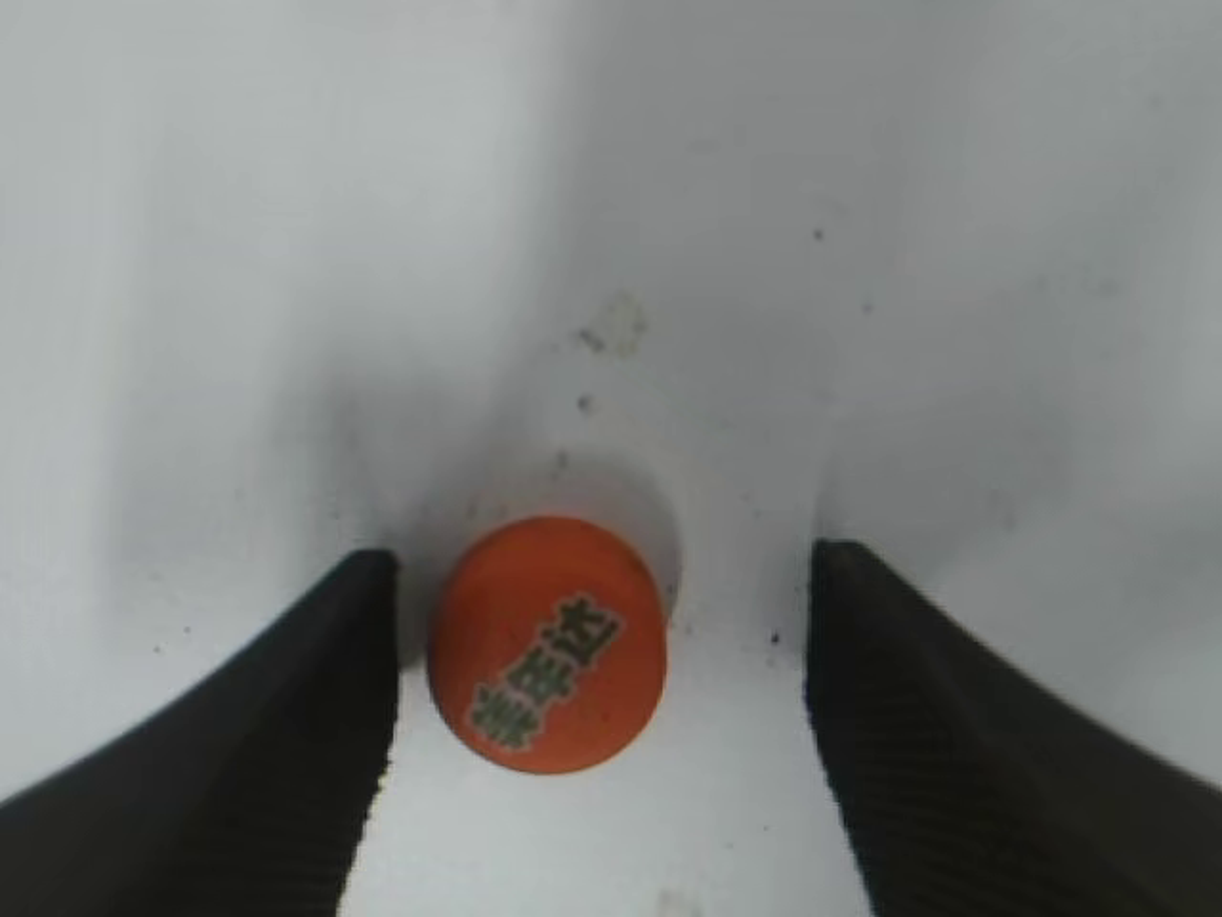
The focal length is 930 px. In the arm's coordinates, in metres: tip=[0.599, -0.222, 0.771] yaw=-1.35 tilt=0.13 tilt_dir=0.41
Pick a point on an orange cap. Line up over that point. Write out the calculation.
Orange cap: at (548, 642)
Going straight down, the gripper lands at: (606, 620)
Offset right in the image ≈ -0.007 m
Offset up in the image ≈ 0.007 m, after correcting for the viewing angle (in raw pixels, the point is below the landing spot)
Image right, in the arm's axes = (cos(yaw), sin(yaw)) = (cos(-1.35), sin(-1.35)) = (0.219, -0.976)
Image up, in the arm's axes = (-sin(yaw), cos(yaw)) = (0.976, 0.219)
Move = offset right × image right + offset up × image up = -0.007 × (0.219, -0.976) + 0.007 × (0.976, 0.219) = (0.005, 0.008) m
Target = tip + move = (0.599, -0.222) + (0.005, 0.008) = (0.604, -0.214) m
Distance to move = √(0.005² + 0.008²) = 0.009 m
Lined up to begin with (within 0.02 m)? 0.009 < 0.02, so yes
